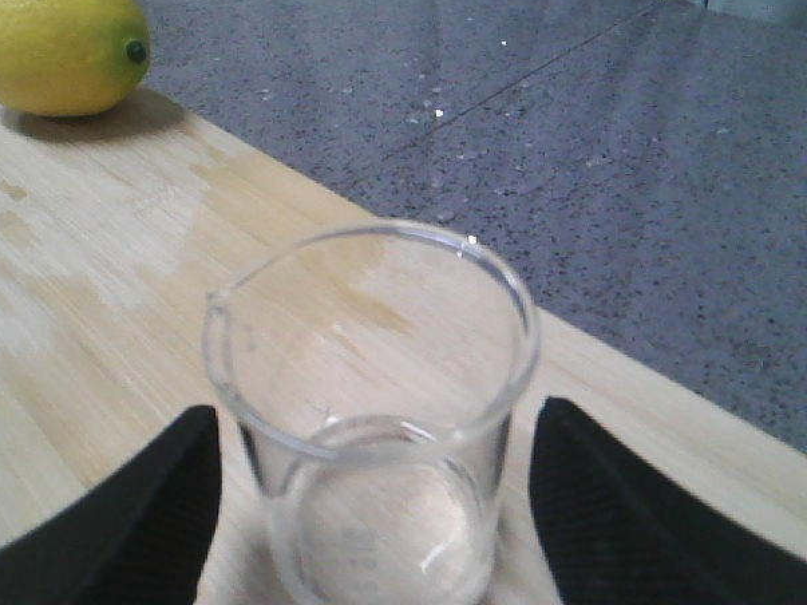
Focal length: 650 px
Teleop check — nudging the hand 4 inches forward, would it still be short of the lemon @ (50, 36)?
Yes
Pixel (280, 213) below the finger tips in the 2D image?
No
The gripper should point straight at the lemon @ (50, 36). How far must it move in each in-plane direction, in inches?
Left: 4.5 inches, then up: 2.6 inches
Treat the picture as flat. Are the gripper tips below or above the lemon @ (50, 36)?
Below
